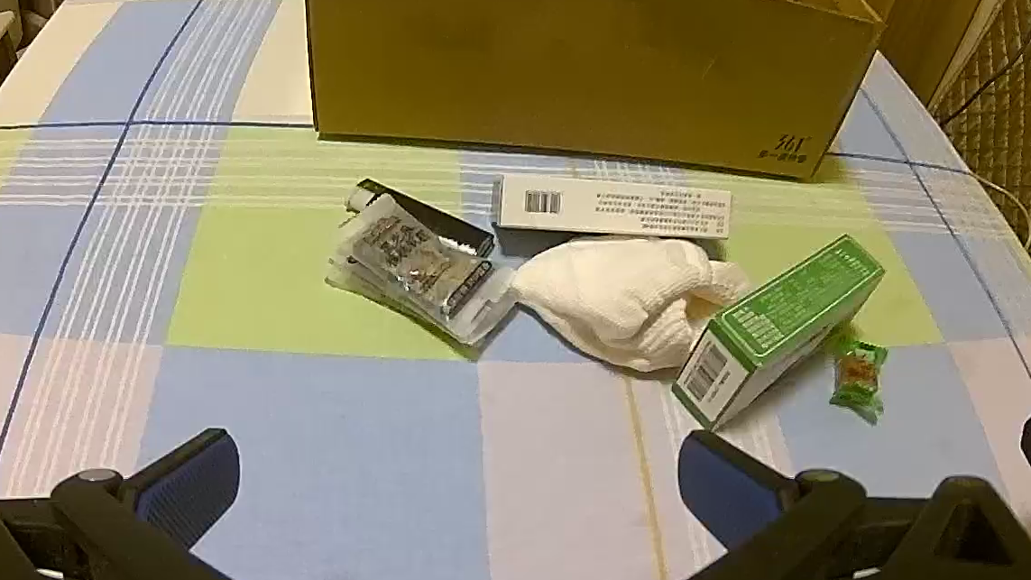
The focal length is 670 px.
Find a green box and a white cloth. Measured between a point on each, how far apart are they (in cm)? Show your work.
Green box: pixel (781, 323), depth ≈ 26.5 cm
White cloth: pixel (636, 303), depth ≈ 28.2 cm
Offset in the image plane ≈ 6.3 cm
Depth offset = 28.2 − 26.5 = 1.7 cm
Total distance = √(offset in the image plane² + depth offset²) = √(6.3² + 1.7²) = 6.5 cm
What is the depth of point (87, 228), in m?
0.34
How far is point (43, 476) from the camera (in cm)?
24.4
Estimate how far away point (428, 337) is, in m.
0.32
